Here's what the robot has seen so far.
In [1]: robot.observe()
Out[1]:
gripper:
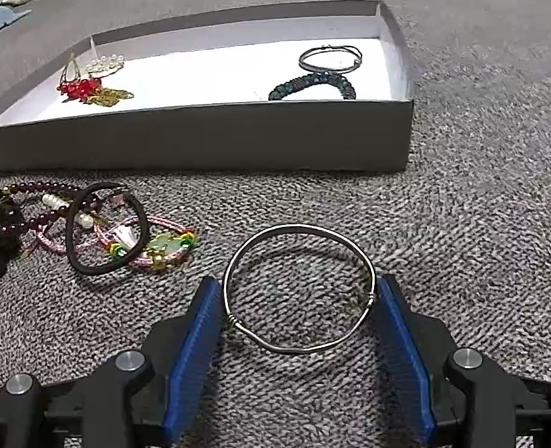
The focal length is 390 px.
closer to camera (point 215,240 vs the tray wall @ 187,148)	point 215,240
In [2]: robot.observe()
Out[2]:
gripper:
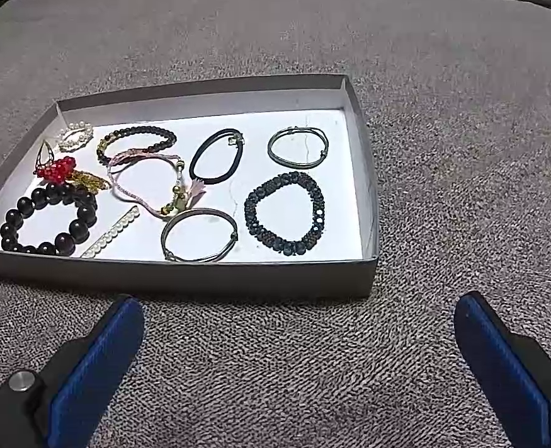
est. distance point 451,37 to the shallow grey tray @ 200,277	45 cm
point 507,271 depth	21 cm
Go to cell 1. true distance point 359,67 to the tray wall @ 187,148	15 cm
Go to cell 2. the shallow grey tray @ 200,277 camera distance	20 cm
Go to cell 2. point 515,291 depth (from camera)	20 cm
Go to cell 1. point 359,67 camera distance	25 cm
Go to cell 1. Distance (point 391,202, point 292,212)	4 cm
